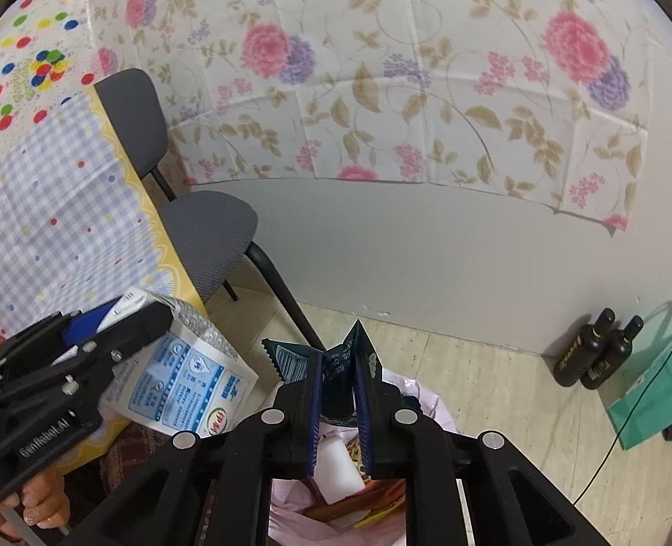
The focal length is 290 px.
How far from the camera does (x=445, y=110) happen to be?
0.364m

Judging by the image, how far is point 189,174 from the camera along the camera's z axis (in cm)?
70.0

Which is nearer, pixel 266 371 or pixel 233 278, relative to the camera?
pixel 266 371

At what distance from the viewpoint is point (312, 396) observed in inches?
3.46

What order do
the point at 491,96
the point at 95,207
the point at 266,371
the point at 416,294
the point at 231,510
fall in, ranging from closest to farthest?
1. the point at 231,510
2. the point at 491,96
3. the point at 95,207
4. the point at 416,294
5. the point at 266,371

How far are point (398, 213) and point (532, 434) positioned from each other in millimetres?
581

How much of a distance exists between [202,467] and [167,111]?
2.659 feet

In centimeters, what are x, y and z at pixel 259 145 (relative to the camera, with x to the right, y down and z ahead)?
(-16.0, -27.1, 55.1)

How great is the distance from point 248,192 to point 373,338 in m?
0.496

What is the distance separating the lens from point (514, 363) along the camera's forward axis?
23.76 inches

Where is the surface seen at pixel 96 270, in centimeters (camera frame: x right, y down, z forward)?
(-42.0, -1.2, 37.5)

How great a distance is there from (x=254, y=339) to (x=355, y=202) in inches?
19.78

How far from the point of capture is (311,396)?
3.43 inches

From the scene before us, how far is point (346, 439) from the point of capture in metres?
0.458

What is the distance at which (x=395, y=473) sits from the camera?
0.061 m

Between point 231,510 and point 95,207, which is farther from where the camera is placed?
point 95,207

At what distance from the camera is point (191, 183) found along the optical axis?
728 mm

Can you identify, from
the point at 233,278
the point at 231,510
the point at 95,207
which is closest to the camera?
the point at 231,510

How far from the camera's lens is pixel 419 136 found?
0.413 metres

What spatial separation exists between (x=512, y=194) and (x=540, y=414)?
0.504 metres

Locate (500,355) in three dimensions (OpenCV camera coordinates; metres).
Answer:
(0.424, 0.206, 0.631)

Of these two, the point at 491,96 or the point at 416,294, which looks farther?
the point at 416,294

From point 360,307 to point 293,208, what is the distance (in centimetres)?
32.5
